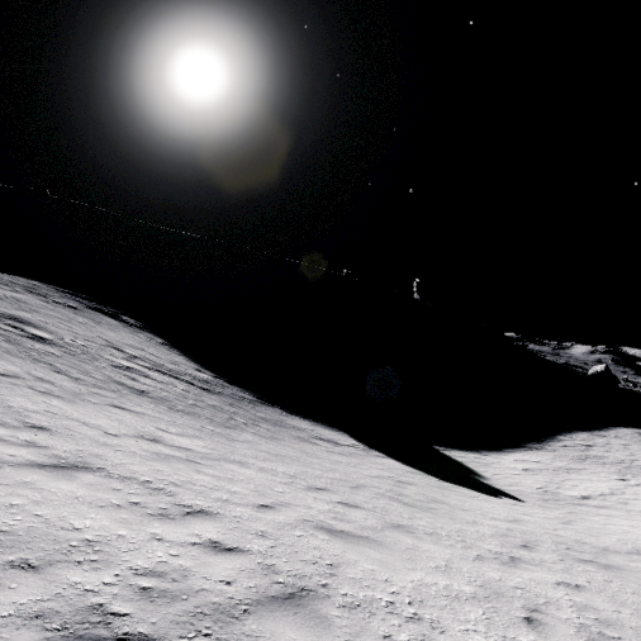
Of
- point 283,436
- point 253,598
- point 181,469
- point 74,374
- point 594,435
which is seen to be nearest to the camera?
point 253,598

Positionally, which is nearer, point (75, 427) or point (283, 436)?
point (75, 427)

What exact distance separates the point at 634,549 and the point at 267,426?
1252 cm

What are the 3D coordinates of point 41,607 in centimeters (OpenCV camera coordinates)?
(-211, 219, 323)

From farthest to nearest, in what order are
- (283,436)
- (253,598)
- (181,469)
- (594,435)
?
(594,435) > (283,436) > (181,469) > (253,598)

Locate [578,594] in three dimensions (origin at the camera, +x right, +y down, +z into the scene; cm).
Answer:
(408, 434, 620)

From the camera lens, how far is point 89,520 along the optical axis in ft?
15.8

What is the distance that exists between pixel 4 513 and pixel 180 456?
14.6 feet

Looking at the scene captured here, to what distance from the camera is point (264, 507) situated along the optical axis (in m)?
6.88

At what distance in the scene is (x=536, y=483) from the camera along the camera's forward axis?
59.1ft

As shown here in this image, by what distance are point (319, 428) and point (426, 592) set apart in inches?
617

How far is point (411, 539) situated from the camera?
7.34 meters

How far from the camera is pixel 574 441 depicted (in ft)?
95.0

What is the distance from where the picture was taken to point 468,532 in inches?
347

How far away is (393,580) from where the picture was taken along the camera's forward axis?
5274 millimetres

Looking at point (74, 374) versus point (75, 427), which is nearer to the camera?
point (75, 427)

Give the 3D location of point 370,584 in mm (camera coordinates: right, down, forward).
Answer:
(633, 3273, 5004)

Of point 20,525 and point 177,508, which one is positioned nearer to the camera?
point 20,525

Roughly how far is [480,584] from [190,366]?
21332 mm

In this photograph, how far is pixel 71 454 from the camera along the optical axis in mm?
7011

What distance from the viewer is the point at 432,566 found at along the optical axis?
6132 mm

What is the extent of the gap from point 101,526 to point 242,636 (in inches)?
87.3

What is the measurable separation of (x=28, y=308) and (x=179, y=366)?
328 inches
